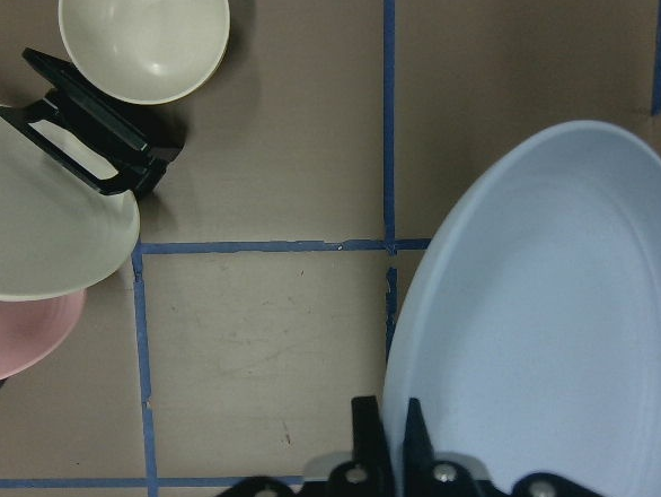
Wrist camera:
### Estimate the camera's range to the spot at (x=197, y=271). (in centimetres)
50.5

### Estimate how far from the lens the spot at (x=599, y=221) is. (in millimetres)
218

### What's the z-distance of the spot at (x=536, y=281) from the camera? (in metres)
0.212

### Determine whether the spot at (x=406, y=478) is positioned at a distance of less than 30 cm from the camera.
yep

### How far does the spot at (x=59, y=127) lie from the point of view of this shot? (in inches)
17.8

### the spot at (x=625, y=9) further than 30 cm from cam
yep

